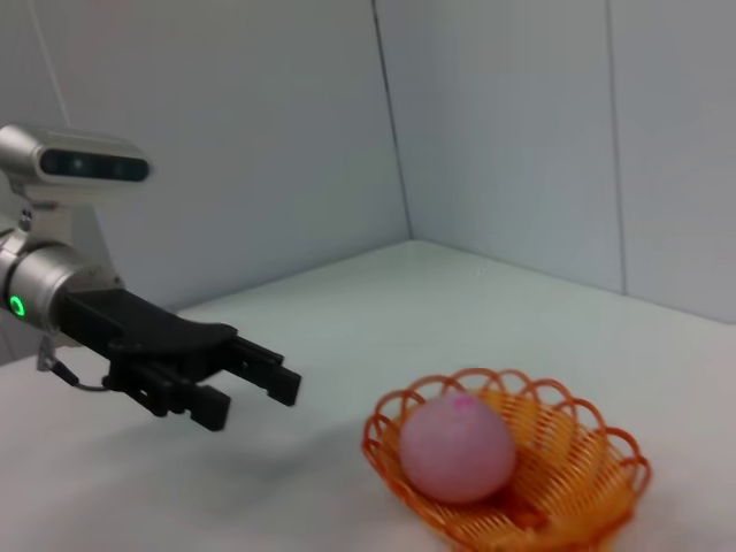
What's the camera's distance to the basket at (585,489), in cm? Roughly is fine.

38cm.

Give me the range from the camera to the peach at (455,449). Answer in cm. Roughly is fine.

38cm.

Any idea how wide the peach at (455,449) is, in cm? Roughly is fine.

6cm.

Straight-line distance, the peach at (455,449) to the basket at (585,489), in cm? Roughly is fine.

7cm.

